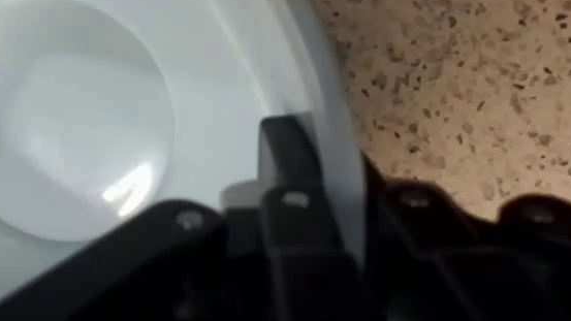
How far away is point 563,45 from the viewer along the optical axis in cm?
27.6

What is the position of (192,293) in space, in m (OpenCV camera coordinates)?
(-0.015, 0.021, 0.121)

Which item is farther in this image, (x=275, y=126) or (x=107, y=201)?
(x=107, y=201)

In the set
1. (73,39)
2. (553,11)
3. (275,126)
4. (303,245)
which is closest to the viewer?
(303,245)

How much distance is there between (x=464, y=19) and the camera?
0.28m

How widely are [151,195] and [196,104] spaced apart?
35mm

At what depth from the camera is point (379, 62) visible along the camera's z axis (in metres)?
0.28

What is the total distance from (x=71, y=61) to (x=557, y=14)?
0.17m

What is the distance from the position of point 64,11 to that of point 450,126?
0.466ft

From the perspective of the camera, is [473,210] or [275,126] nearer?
[275,126]

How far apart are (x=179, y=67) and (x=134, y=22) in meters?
0.02

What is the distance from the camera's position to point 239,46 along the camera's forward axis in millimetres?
184

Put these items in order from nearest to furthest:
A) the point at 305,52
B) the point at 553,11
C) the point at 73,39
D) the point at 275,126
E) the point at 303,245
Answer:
the point at 303,245 < the point at 305,52 < the point at 275,126 < the point at 73,39 < the point at 553,11

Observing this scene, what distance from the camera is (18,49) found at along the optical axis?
216mm

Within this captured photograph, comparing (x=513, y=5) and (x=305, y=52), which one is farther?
(x=513, y=5)

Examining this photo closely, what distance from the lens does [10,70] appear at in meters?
0.22

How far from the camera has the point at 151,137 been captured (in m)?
0.22

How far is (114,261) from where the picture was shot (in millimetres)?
109

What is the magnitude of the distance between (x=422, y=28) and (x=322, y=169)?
0.487ft

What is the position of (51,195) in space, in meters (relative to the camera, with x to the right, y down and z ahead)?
(-0.073, 0.011, 0.229)

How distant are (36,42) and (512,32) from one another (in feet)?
0.54

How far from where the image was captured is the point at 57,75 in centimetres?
21.8

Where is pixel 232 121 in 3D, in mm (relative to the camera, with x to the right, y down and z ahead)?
(-14, -10, 201)
